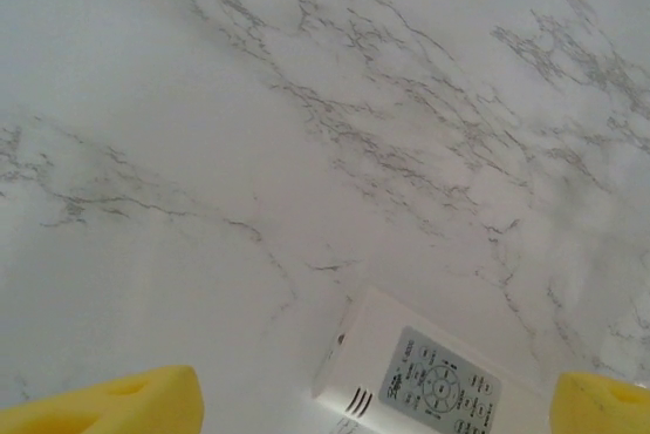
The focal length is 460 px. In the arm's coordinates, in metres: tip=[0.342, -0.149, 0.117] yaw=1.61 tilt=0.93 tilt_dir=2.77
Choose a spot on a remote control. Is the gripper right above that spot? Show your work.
Remote control: pixel (428, 387)
Where the gripper would land: (252, 394)
Offset right in the image ~ 0.073 m
Offset up in the image ~ 0.004 m
Image right, in the arm's axes = (cos(yaw), sin(yaw)) = (cos(1.61), sin(1.61)) = (-0.039, 0.999)
Image up, in the arm's axes = (-sin(yaw), cos(yaw)) = (-0.999, -0.039)
Move = offset right * image right + offset up * image up = 0.073 * (-0.039, 0.999) + 0.004 * (-0.999, -0.039) = (-0.007, 0.073) m
New position = tip + move = (0.342, -0.149) + (-0.007, 0.073) = (0.335, -0.076) m
Length of the move = sqrt((-0.007)**2 + 0.073**2) = 0.073 m
Lined up (within 0.02 m)? 0.073 >= 0.02, so no
